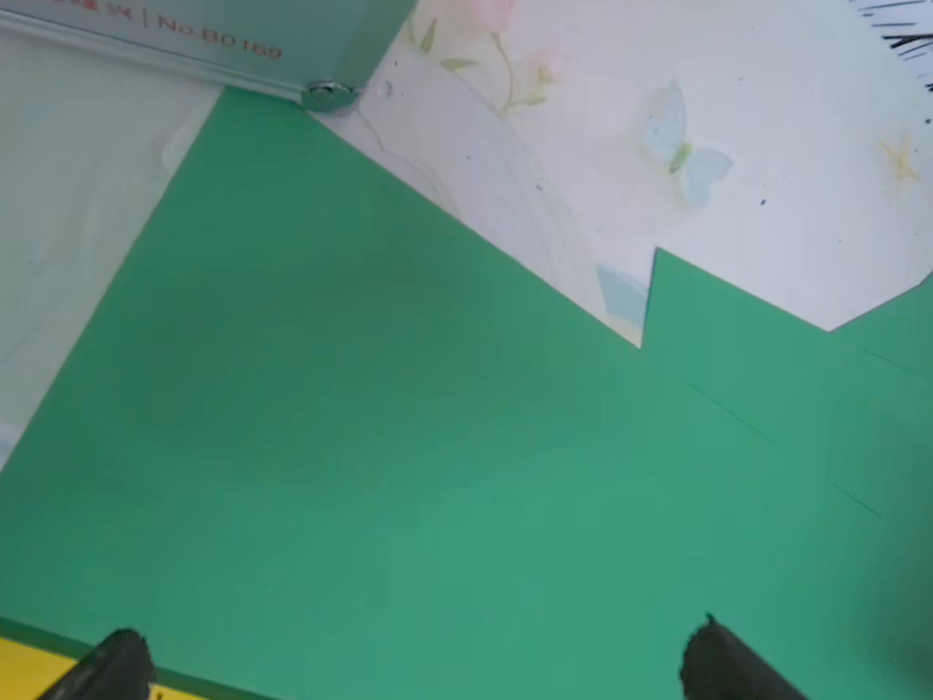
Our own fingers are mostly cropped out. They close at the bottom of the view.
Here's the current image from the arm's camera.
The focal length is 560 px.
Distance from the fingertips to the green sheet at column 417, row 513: 6 cm.
